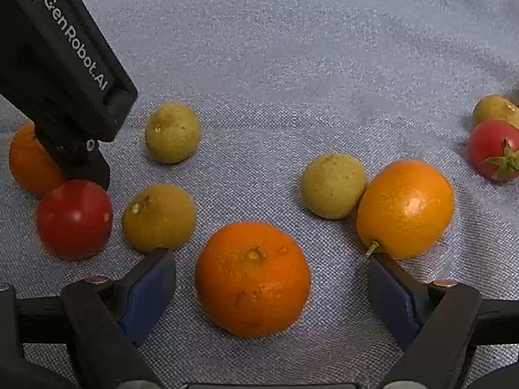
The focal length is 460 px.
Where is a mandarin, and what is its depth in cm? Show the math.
Pixel: (253, 280)
Opposite edges: (195, 280), (311, 280)
Span in pixels = 311 − 195 = 116 px
Actual span ≈ 3.5 cm
Distance from the camera = focal length × actual span ÷ span in pixels = 460 × 3.5 ÷ 116 = 13.9 cm
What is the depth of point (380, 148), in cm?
19.9
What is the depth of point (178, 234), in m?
0.154
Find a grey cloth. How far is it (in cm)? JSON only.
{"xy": [338, 39], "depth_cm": 27.1}
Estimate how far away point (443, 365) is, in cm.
6.3
